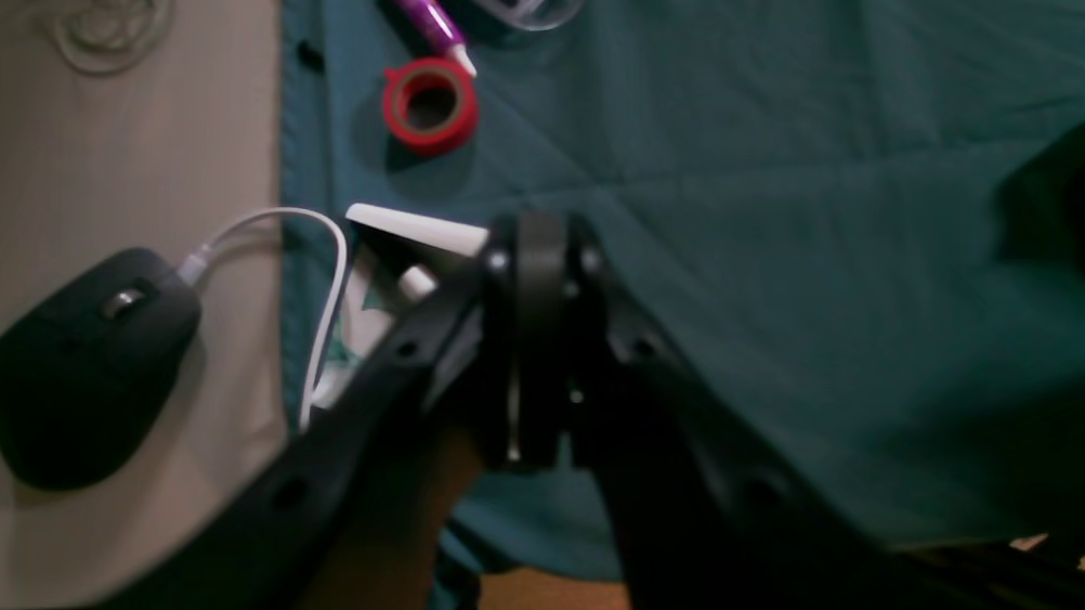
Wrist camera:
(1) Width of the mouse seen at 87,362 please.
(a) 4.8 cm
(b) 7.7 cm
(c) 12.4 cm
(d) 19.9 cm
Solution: b
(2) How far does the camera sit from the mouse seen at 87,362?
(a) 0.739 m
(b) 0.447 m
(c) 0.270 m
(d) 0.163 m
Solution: c
